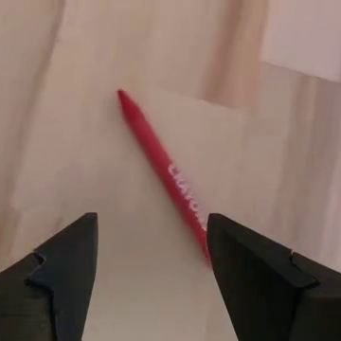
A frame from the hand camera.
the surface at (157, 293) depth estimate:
5.2 in
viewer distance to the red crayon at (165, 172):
5.3 in
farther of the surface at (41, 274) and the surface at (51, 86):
The surface at (51, 86)
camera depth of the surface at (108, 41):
5.3 in
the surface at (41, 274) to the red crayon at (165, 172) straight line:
3.2 in
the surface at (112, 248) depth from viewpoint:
5.0 in
